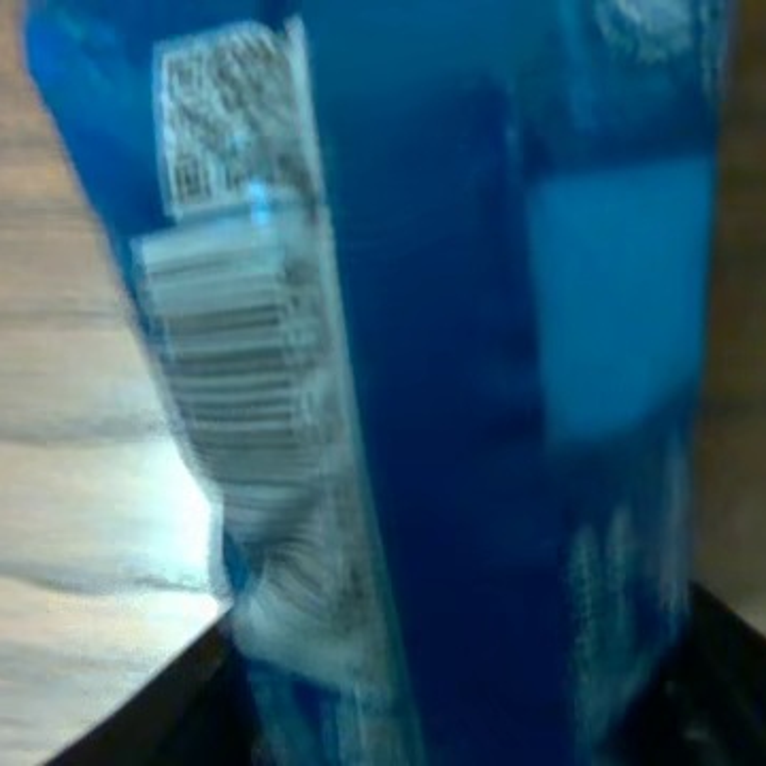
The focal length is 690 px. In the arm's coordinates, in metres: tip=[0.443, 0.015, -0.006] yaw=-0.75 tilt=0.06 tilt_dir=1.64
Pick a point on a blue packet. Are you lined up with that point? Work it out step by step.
Blue packet: pixel (396, 181)
Where the gripper would land: (449, 607)
Gap right in the image ≈ -0.003 m
Gap up in the image ≈ 0.062 m
Image right, in the arm's axes = (cos(yaw), sin(yaw)) = (cos(-0.75), sin(-0.75)) = (0.732, -0.682)
Image up, in the arm's axes = (-sin(yaw), cos(yaw)) = (0.682, 0.732)
Move = gap right × image right + gap up × image up = -0.003 × (0.732, -0.682) + 0.062 × (0.682, 0.732) = (0.040, 0.047) m
New position = tip + move = (0.443, 0.015) + (0.040, 0.047) = (0.483, 0.062) m
Distance to move = √(0.040² + 0.047²) = 0.062 m
Lined up (within 0.02 m)? 0.062 ≥ 0.02, so no
